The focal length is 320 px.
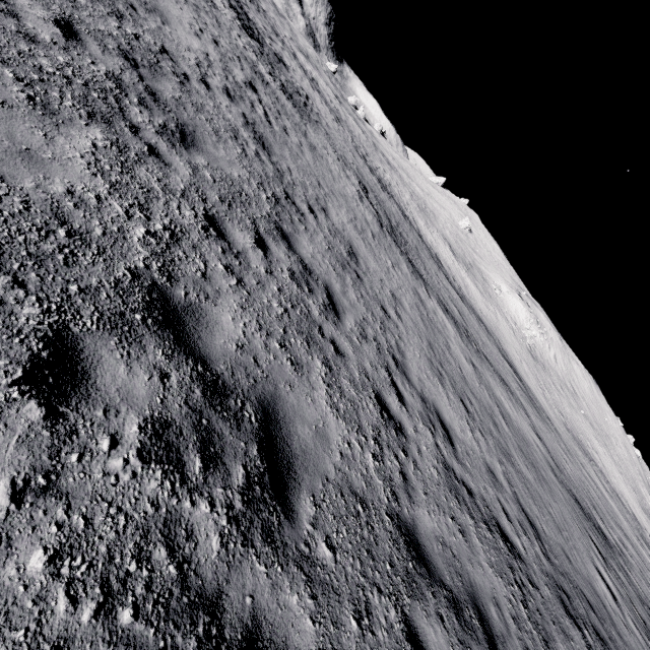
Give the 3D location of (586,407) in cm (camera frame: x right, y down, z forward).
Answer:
(4391, 1390, 5456)

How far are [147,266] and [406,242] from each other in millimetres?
21332

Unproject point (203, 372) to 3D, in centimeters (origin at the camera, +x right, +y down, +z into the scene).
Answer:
(-118, 46, 316)

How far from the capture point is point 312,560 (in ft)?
9.35

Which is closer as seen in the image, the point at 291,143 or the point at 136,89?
the point at 136,89

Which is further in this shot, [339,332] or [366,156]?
[366,156]

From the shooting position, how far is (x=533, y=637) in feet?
17.3

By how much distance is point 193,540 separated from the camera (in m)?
2.20

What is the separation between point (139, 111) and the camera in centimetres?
515

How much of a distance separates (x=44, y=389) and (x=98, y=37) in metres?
6.61

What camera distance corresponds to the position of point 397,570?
3650 mm

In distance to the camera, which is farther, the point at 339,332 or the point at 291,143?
the point at 291,143

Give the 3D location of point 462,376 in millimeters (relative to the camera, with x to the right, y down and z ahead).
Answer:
(5333, 1987, 12594)

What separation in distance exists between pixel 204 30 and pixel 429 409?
579 inches

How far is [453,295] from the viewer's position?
27.2 meters

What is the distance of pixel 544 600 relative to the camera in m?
6.46

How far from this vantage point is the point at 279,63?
23.7 metres

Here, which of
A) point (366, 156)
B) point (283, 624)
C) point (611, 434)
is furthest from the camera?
point (611, 434)

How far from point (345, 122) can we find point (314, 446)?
47941 millimetres

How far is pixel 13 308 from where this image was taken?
219 cm

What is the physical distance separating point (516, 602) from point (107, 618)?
6.61 m

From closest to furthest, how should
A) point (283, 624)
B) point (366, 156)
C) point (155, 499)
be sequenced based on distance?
point (155, 499)
point (283, 624)
point (366, 156)

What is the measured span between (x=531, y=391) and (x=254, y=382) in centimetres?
3742
